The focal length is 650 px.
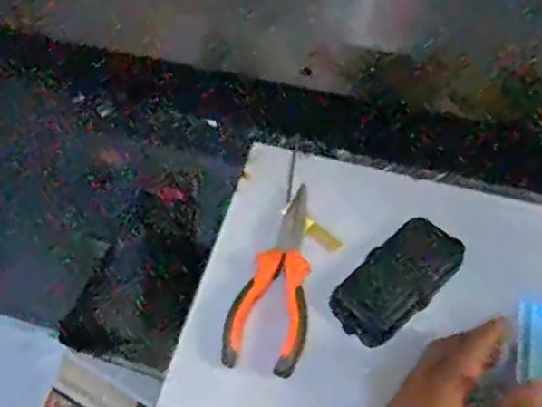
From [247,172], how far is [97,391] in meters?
0.685

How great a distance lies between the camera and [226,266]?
1.645ft

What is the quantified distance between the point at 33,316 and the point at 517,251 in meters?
0.866

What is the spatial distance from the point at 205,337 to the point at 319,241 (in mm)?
119

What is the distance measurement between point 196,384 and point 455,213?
0.280m

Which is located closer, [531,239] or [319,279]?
[319,279]

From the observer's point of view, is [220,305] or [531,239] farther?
[531,239]

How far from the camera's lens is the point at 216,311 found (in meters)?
0.486

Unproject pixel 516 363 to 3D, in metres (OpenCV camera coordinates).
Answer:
(0.156, 0.102, 0.443)

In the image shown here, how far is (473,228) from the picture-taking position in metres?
0.603

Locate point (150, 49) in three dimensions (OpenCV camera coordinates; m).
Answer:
(-0.125, -0.160, 0.652)

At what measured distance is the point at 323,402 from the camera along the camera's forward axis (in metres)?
0.467

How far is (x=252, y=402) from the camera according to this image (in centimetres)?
45.9

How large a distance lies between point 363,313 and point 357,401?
61 mm

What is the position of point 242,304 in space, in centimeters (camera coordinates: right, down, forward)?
(-2.2, 7.2, 47.3)

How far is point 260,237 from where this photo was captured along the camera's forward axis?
513 millimetres

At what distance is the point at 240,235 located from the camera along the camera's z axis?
0.515 meters

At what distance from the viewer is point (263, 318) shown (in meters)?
0.492

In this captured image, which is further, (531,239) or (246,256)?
(531,239)

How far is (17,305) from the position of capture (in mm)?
1132

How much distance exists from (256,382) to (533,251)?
28.1cm
